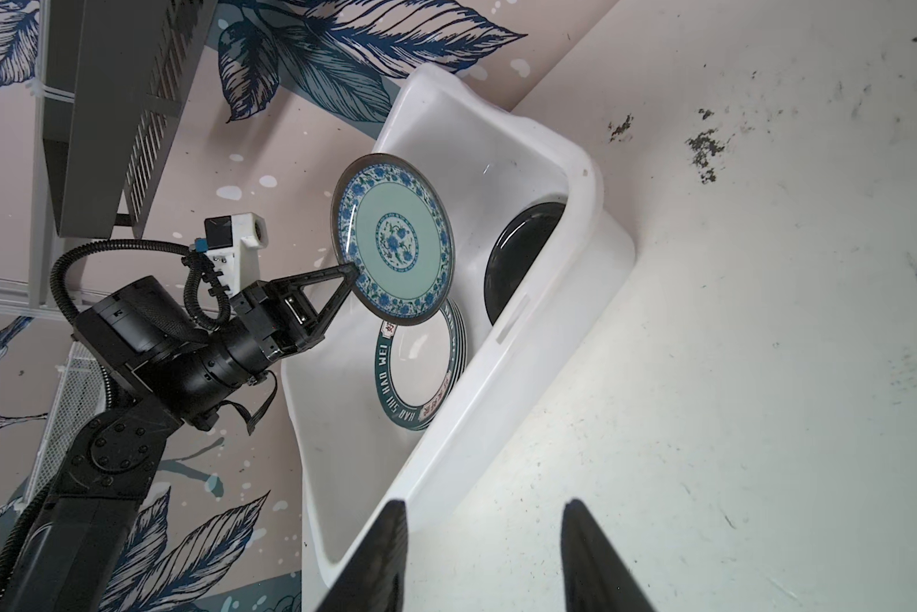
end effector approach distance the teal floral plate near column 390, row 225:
30.8cm
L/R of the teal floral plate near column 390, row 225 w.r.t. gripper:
Left
